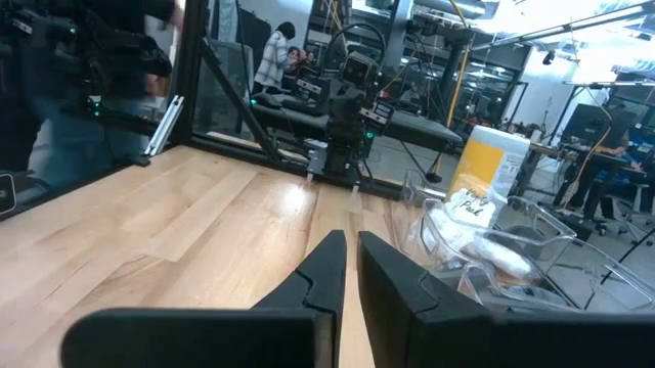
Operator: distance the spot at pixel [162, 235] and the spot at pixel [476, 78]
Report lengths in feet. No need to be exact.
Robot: 18
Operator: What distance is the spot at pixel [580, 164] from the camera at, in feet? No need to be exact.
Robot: 14
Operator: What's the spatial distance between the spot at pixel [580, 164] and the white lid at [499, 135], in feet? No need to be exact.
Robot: 15
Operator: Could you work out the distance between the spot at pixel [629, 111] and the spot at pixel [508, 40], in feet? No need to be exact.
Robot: 6
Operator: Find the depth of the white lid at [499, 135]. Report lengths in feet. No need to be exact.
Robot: 2
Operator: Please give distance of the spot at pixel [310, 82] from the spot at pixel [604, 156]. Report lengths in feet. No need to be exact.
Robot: 16
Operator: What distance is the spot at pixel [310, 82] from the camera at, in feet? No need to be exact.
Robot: 2
